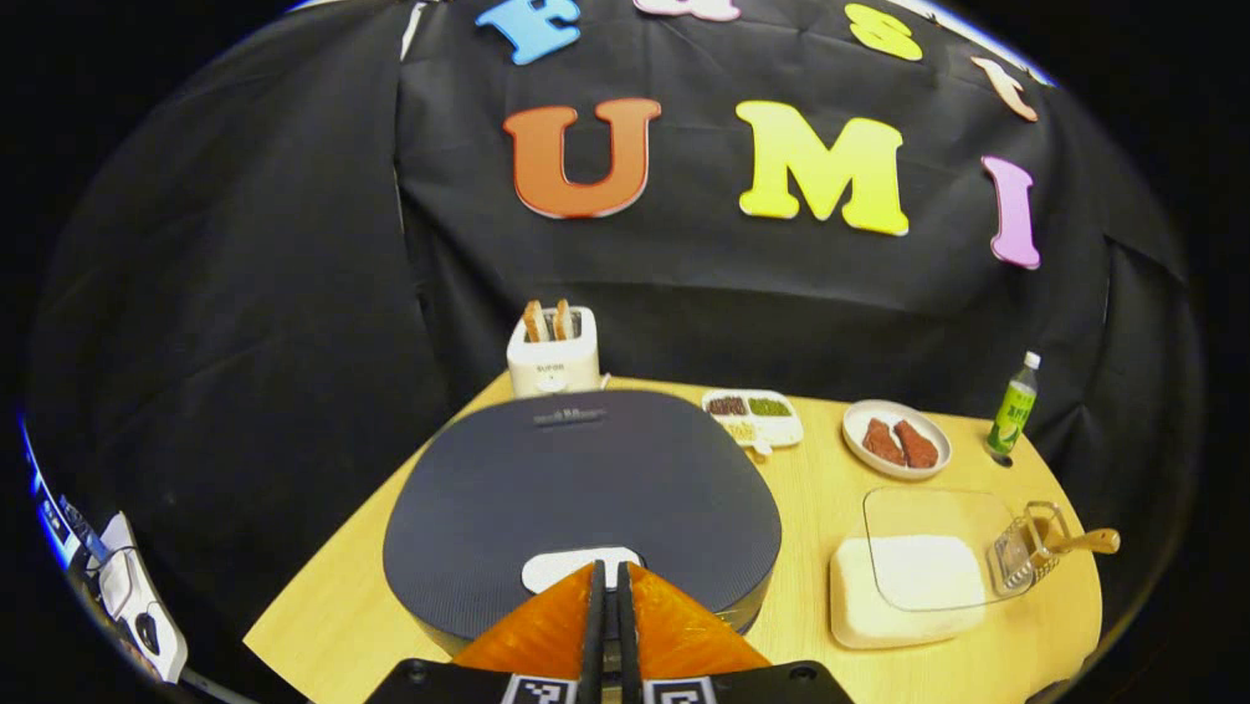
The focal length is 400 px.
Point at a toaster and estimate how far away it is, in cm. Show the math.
Pixel: (552, 353)
Opposite edges: (507, 356), (597, 347)
Apparent size = √((597 - 507)² + (356 - 347)²) = 90 px
Real size ≈ 12.1 cm
Depth = focal length × real size / apparent size = 400 × 12.1 / 90 = 53.8 cm
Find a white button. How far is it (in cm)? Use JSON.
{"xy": [551, 571], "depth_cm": 15.1}
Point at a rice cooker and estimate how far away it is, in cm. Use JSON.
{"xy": [583, 490], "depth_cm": 19.9}
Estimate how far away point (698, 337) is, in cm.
78.9
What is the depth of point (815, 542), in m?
0.390
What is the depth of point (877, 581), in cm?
27.8
